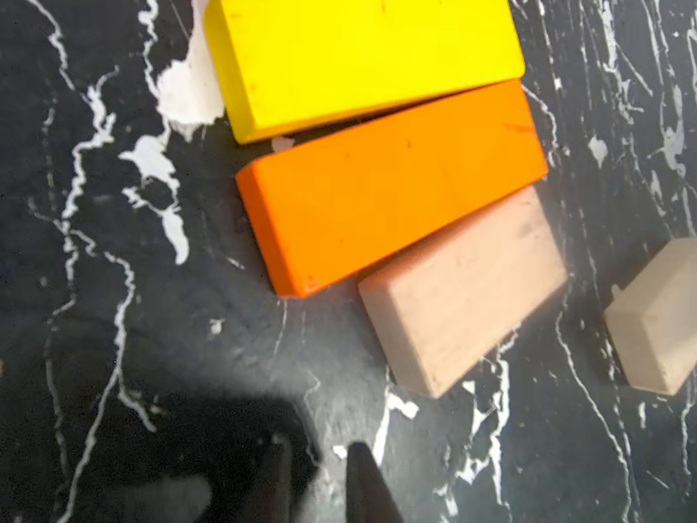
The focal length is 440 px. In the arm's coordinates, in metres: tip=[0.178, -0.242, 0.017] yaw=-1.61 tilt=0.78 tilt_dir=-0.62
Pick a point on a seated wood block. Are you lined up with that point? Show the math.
Seated wood block: at (667, 316)
Spot straight below the gripper: (305, 455)
Offset right in the picture ~ 0.127 m
Offset up in the picture ~ 0.026 m
Picture right, in the arm's axes = (cos(yaw), sin(yaw)) = (cos(-1.61), sin(-1.61)) = (-0.039, -0.999)
Picture up, in the arm's axes = (-sin(yaw), cos(yaw)) = (0.999, -0.039)
Move = offset right * picture right + offset up * picture up = 0.127 * (-0.039, -0.999) + 0.026 * (0.999, -0.039) = (0.021, -0.128) m
Goal = tip + move = (0.178, -0.242) + (0.021, -0.128) = (0.199, -0.370) m
Distance to move = sqrt(0.021**2 + (-0.128)**2) = 0.130 m
Lined up (within 0.02 m)? 0.130 >= 0.02, so no
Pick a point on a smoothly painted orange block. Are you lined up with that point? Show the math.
Smoothly painted orange block: at (366, 188)
Spot straight below the gripper: (305, 455)
Offset right in the picture ~ 0.006 m
Offset up in the picture ~ 0.056 m
Picture right, in the arm's axes = (cos(yaw), sin(yaw)) = (cos(-1.61), sin(-1.61)) = (-0.039, -0.999)
Picture up, in the arm's axes = (-sin(yaw), cos(yaw)) = (0.999, -0.039)
Move = offset right * picture right + offset up * picture up = 0.006 * (-0.039, -0.999) + 0.056 * (0.999, -0.039) = (0.056, -0.008) m
Goal = tip + move = (0.178, -0.242) + (0.056, -0.008) = (0.234, -0.250) m
Distance to move = sqrt(0.056**2 + (-0.008)**2) = 0.057 m
Lined up (within 0.02 m)? 0.057 >= 0.02, so no
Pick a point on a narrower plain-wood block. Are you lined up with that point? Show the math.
Narrower plain-wood block: at (449, 297)
Spot straight below the gripper: (305, 455)
Offset right in the picture ~ 0.030 m
Offset up in the picture ~ 0.033 m
Picture right, in the arm's axes = (cos(yaw), sin(yaw)) = (cos(-1.61), sin(-1.61)) = (-0.039, -0.999)
Picture up, in the arm's axes = (-sin(yaw), cos(yaw)) = (0.999, -0.039)
Move = offset right * picture right + offset up * picture up = 0.030 * (-0.039, -0.999) + 0.033 * (0.999, -0.039) = (0.032, -0.031) m
Goal = tip + move = (0.178, -0.242) + (0.032, -0.031) = (0.210, -0.273) m
Distance to move = sqrt(0.032**2 + (-0.031)**2) = 0.045 m
Lined up (within 0.02 m)? 0.045 >= 0.02, so no
